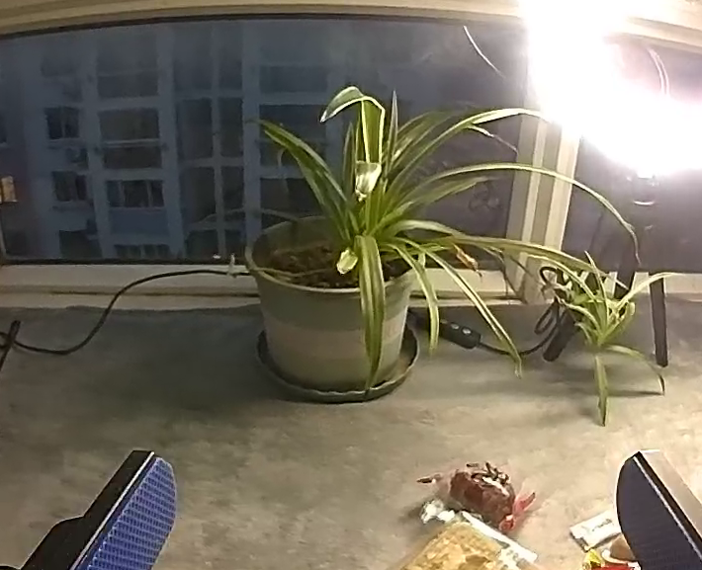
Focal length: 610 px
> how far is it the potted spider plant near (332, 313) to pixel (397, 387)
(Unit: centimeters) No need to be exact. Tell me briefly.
The Euclidean distance from the potted spider plant near (332, 313) to pixel (397, 387) measures 11 cm.
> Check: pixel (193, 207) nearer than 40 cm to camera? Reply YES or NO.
NO
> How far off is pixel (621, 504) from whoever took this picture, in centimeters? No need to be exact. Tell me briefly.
The estimated depth of pixel (621, 504) from the camera is 11 cm.
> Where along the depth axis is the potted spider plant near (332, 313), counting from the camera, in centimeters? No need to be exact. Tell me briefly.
The potted spider plant near (332, 313) lies at roughly 49 cm from the camera.
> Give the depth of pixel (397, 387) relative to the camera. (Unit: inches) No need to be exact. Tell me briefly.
The estimated depth of pixel (397, 387) from the camera is 22 in.
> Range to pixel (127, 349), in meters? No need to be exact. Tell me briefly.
The depth of pixel (127, 349) is 0.59 m.
